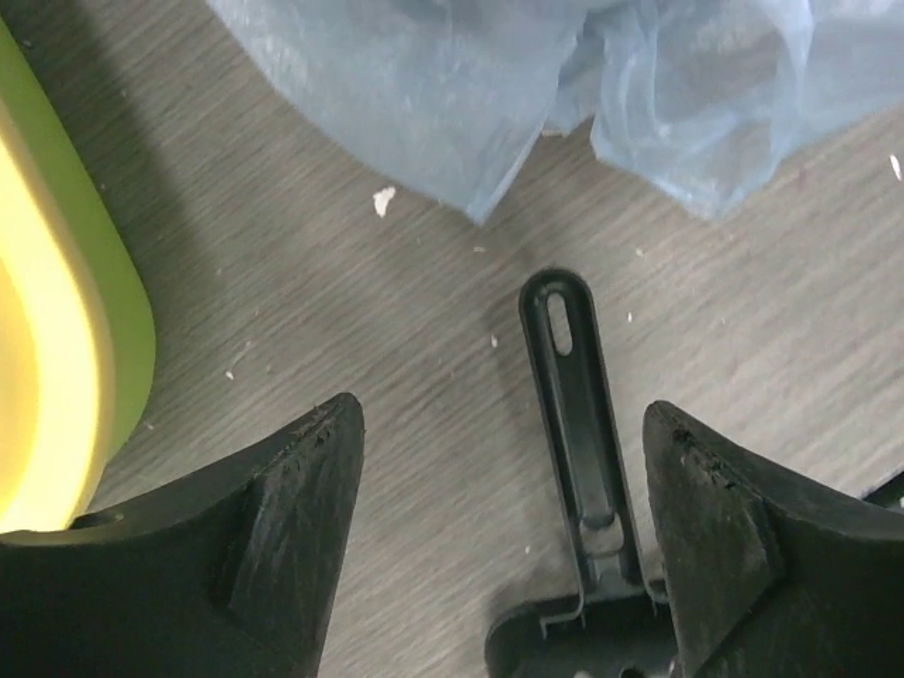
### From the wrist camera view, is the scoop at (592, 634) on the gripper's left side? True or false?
false

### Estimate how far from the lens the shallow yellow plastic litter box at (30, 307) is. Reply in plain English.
13.1 cm or so.

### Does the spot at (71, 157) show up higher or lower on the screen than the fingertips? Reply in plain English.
The spot at (71, 157) is higher in the image.

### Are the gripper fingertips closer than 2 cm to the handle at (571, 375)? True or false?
false

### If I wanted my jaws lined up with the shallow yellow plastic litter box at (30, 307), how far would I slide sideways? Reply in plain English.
Approximately 10.2 cm to the left.

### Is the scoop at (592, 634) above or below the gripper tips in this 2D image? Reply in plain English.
The scoop at (592, 634) appears below the gripper tips in the 2D image.

